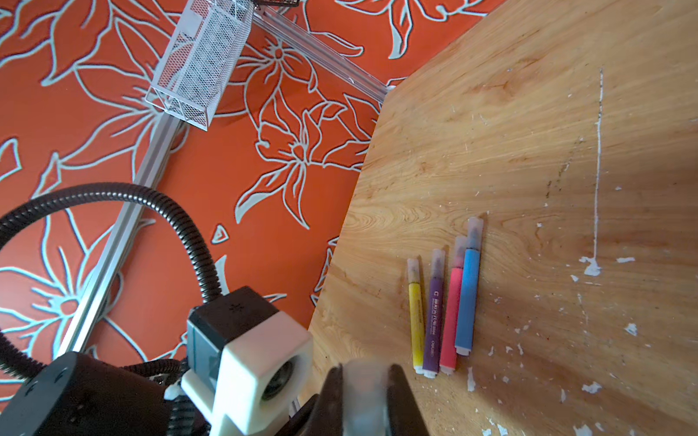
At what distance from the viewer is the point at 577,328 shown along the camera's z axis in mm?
204

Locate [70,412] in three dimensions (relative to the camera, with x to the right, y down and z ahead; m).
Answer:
(-0.134, 0.088, 0.151)

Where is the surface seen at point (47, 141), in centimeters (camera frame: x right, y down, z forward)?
(-56.0, -13.3, 57.6)

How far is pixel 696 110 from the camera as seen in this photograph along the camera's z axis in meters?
0.182

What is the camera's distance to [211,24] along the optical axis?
1.878ft

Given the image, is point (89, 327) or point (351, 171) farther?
point (351, 171)

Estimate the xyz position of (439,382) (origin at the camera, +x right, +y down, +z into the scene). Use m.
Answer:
(0.095, 0.161, 0.302)

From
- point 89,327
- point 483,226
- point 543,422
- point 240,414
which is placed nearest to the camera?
point 240,414

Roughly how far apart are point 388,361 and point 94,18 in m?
0.807

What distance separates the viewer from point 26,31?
56.5 cm

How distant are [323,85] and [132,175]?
0.469m

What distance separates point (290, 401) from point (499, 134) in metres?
0.344

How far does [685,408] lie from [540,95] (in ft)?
0.899

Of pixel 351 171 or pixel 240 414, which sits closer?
pixel 240 414

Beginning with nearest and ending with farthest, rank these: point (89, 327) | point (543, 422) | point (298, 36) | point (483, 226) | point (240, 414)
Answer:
point (240, 414) < point (543, 422) < point (483, 226) < point (89, 327) < point (298, 36)

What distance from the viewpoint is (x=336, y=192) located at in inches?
30.67

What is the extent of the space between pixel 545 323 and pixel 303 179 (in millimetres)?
613

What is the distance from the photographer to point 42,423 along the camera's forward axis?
142 millimetres

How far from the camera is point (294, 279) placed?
73.9 cm

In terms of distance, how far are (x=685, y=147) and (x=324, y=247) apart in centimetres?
66.2

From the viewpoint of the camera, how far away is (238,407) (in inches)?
4.39

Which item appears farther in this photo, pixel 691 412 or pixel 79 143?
pixel 79 143

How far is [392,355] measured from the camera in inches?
15.27
